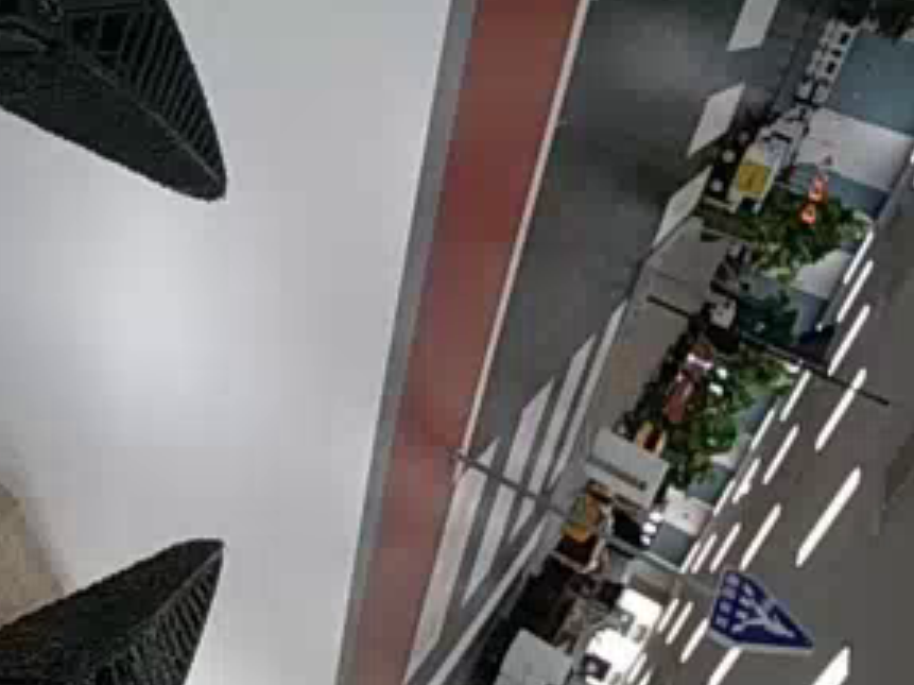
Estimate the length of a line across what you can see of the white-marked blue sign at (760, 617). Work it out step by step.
True size ≈ 43.5 cm
Edges: (715, 602), (802, 632)
Size in the image = sqrt((802 - 715)^2 + (632 - 602)^2) = 92 px
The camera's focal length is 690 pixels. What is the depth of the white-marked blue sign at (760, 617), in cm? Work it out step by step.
Distance = focal length * true size / size in the image = 690 * 43.5 / 92 = 326.2 cm
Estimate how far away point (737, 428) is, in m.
10.692
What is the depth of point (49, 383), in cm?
31.5
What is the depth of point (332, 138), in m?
0.420
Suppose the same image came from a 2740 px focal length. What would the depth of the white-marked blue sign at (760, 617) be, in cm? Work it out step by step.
Distance = focal length * true size / size in the image = 2740 * 43.5 / 92 = 1295.5 cm
